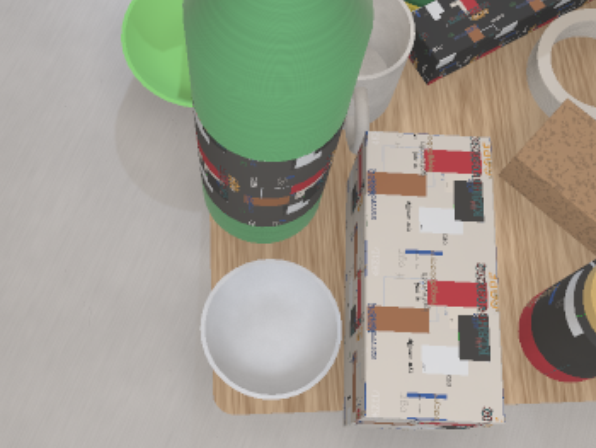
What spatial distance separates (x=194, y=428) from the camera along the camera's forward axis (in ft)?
1.726

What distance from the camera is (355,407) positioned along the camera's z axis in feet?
1.584

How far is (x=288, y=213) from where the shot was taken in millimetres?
513

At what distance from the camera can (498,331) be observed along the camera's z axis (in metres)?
0.464

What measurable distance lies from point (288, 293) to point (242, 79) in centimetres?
23.7

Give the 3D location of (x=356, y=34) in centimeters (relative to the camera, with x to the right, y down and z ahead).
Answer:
(2.6, -8.3, 34.9)

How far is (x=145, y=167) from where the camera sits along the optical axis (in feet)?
1.903

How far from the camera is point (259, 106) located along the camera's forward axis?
0.360m

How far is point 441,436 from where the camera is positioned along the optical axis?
0.537 metres

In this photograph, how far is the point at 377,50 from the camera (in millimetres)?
616

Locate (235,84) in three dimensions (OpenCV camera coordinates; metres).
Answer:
(-0.028, -0.062, 0.347)

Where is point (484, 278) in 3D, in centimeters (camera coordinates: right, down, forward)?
(11.0, 3.2, 47.3)

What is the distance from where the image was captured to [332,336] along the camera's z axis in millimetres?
532
